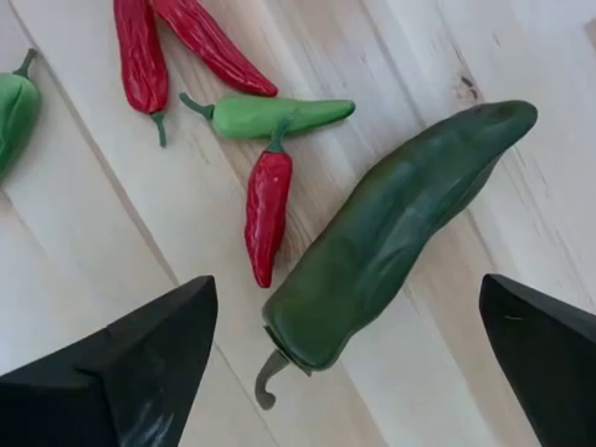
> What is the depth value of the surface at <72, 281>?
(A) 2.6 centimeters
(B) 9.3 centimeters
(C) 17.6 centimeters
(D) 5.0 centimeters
(C)
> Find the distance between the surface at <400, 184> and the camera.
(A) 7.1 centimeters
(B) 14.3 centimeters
(B)
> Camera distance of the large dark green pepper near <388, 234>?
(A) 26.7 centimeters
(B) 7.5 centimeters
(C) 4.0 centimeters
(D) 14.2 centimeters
(D)
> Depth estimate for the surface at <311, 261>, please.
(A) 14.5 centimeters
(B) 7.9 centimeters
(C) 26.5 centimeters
(A)
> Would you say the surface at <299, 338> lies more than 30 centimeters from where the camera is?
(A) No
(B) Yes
(A)
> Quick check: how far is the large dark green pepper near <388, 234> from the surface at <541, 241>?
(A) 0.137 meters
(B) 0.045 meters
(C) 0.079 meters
(C)
